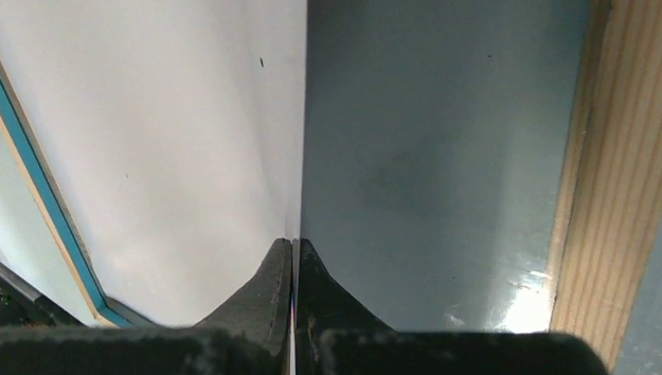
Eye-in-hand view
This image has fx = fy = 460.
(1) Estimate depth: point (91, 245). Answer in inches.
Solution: 12.8 in
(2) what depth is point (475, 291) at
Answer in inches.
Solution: 5.8 in
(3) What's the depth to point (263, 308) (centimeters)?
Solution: 8.7 cm
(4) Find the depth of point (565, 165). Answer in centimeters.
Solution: 11.3 cm
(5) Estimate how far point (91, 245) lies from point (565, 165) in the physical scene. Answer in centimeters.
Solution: 32.0 cm
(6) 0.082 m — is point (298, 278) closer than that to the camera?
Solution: no
